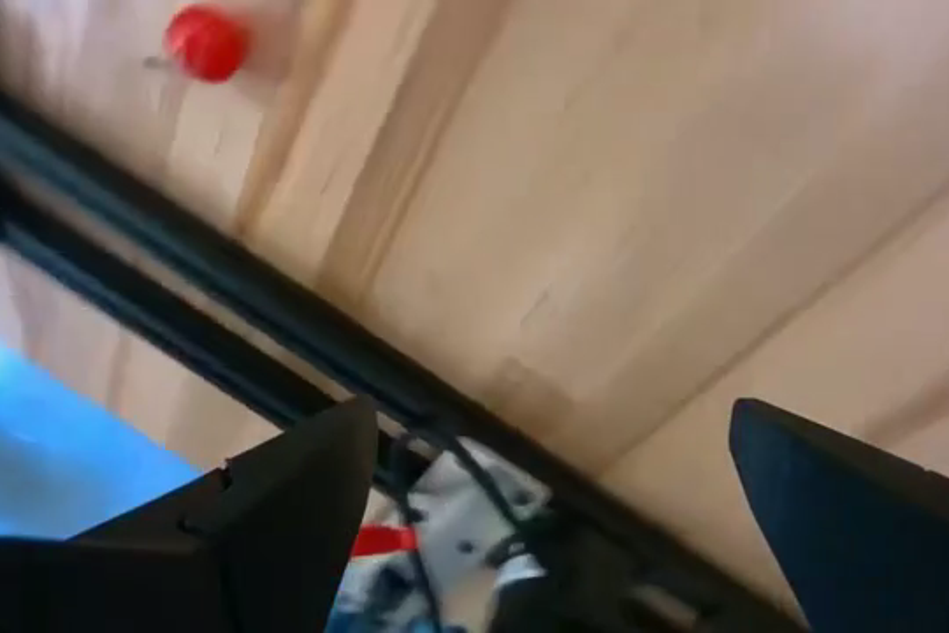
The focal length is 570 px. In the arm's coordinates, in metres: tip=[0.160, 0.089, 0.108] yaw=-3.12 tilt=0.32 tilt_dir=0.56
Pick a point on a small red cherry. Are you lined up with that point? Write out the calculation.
Small red cherry: pixel (204, 37)
Where the gripper would land: (620, 224)
Offset right in the image ≈ -0.152 m
Offset up in the image ≈ 0.061 m
Image right, in the arm's axes = (cos(yaw), sin(yaw)) = (cos(-3.12), sin(-3.12)) = (-1.000, -0.022)
Image up, in the arm's axes = (-sin(yaw), cos(yaw)) = (0.022, -1.000)
Move = offset right * image right + offset up * image up = -0.152 * (-1.000, -0.022) + 0.061 * (0.022, -1.000) = (0.153, -0.058) m
New position = tip + move = (0.160, 0.089) + (0.153, -0.058) = (0.313, 0.031) m
Length of the move = sqrt(0.153^2 + (-0.058)^2) = 0.164 m
Lined up (within 0.02 m)? 0.164 >= 0.02, so no
